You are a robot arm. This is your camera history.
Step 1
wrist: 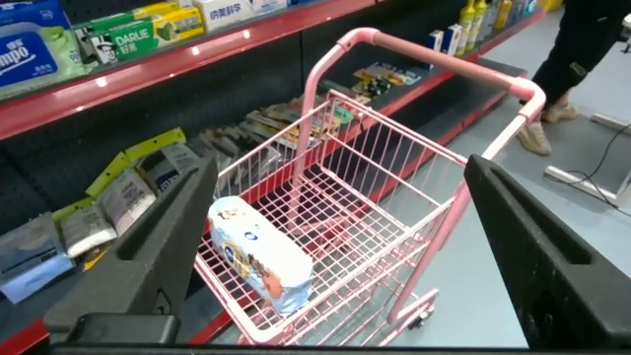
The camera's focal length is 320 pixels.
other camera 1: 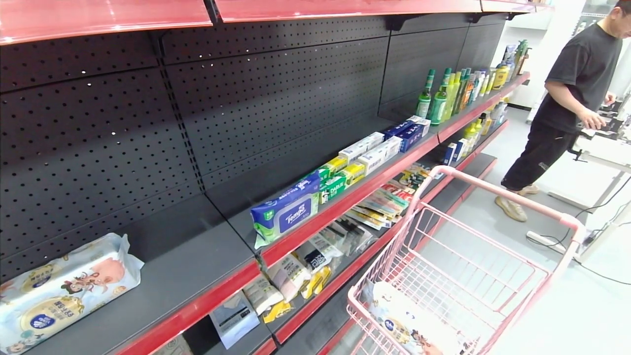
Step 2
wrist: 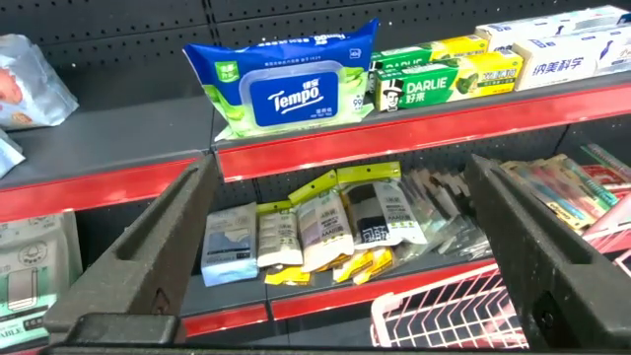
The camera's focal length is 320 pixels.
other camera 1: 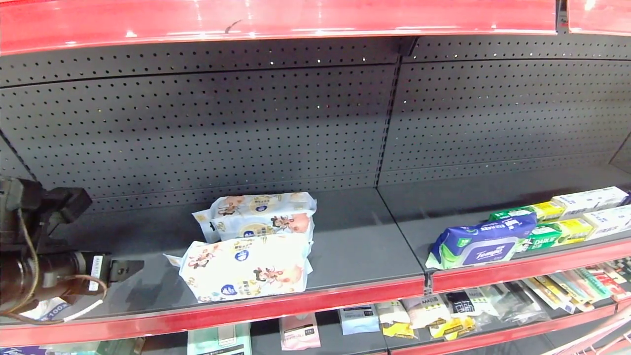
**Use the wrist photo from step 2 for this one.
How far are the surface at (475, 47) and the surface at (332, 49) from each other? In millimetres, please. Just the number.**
236

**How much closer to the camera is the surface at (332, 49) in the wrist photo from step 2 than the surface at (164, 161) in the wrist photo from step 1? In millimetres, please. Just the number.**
499

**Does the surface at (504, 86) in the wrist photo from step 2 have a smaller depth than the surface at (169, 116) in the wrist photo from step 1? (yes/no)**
Yes

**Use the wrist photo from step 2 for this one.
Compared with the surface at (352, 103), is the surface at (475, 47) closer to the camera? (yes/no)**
No

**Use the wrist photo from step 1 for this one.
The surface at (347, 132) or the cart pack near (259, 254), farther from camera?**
surface at (347, 132)

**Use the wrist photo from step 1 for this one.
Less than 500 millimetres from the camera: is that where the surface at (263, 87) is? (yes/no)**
No

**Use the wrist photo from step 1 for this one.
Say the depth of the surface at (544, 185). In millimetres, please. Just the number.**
1533

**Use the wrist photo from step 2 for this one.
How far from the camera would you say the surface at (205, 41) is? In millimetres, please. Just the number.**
593

